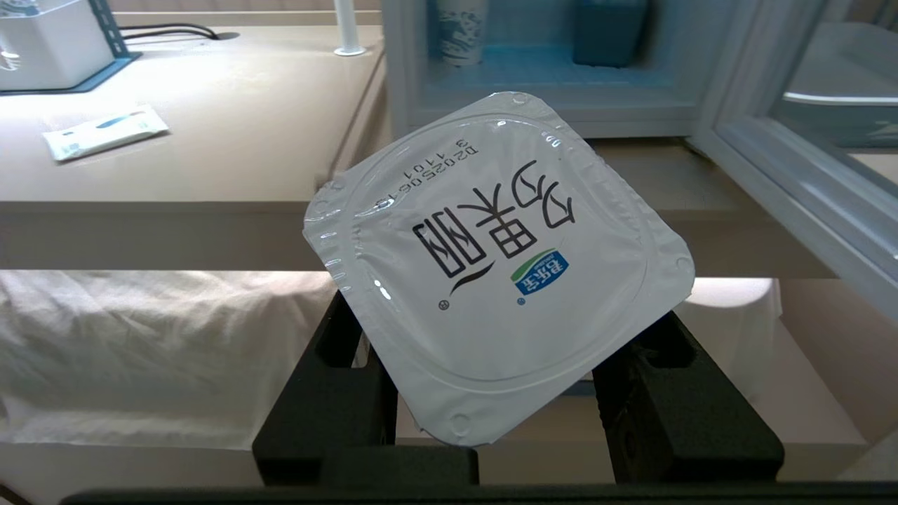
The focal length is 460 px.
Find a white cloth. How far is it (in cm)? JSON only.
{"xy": [151, 355], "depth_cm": 78.5}
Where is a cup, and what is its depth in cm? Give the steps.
Location: (457, 39)
Edge pixels: (440, 32), (485, 32)
Size in pixels = 485 - 440 = 45 px
Real size: about 5.7 cm
Depth = focal length * real size / size in pixels = 460 * 5.7 / 45 = 58.3 cm
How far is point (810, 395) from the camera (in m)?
0.848
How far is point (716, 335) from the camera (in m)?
0.708
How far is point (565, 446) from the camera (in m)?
0.800
